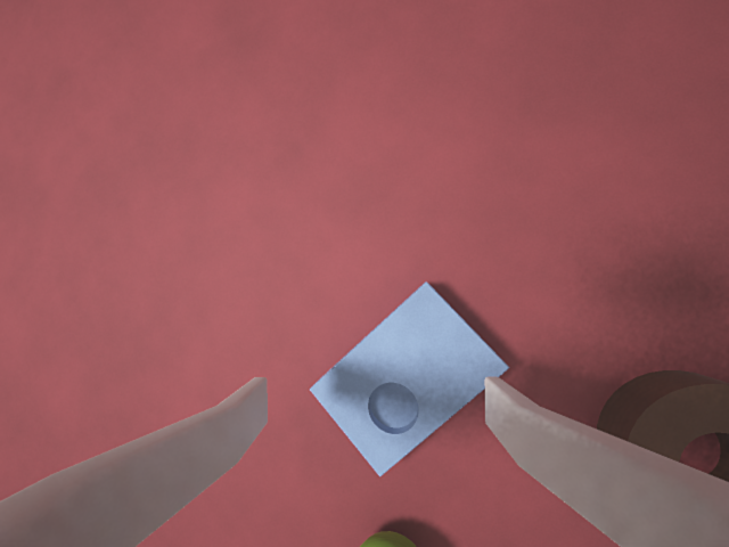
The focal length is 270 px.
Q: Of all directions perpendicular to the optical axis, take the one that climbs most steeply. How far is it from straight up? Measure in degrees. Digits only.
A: 80
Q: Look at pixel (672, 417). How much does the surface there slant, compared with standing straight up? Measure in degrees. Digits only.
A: 90
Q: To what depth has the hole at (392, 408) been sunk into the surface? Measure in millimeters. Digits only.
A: 6
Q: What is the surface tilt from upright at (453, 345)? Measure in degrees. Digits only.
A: 90
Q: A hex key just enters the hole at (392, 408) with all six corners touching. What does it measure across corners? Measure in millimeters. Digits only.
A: 25
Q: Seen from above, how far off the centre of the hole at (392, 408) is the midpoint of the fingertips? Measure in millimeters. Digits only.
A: 16
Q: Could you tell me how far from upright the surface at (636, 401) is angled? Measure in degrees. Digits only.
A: 0
